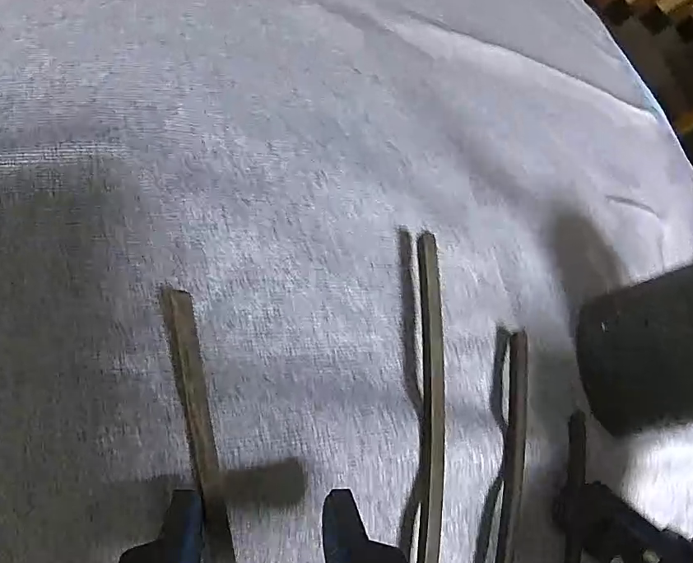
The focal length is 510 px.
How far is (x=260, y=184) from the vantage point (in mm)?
169

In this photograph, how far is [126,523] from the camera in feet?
0.358

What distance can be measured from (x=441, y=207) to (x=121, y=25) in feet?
0.486

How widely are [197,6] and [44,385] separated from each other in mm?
168

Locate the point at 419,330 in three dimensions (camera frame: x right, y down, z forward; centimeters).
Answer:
(2.6, 1.7, 18.0)

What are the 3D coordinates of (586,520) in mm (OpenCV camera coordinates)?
(99, 87, 168)

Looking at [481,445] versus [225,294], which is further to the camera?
[481,445]

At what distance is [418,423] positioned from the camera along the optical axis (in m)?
0.165

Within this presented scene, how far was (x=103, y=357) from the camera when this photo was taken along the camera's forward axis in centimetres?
12.2

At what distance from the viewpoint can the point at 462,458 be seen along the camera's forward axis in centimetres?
17.0

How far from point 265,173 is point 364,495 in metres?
0.111

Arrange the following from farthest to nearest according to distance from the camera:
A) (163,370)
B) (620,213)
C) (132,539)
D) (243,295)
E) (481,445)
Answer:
(620,213), (481,445), (243,295), (163,370), (132,539)

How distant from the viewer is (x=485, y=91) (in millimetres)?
270

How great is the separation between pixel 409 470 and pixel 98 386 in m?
0.101

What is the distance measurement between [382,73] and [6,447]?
0.215 m

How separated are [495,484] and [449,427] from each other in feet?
0.103

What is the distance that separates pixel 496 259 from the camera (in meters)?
0.217

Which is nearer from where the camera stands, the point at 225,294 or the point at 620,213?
the point at 225,294

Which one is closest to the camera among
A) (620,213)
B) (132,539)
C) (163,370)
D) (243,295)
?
(132,539)

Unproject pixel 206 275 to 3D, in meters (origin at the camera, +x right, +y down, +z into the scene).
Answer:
(-0.041, -0.002, 0.146)

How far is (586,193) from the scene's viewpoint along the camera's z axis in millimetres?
292

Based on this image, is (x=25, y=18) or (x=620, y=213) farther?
(x=620, y=213)

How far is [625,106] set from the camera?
1.361 ft
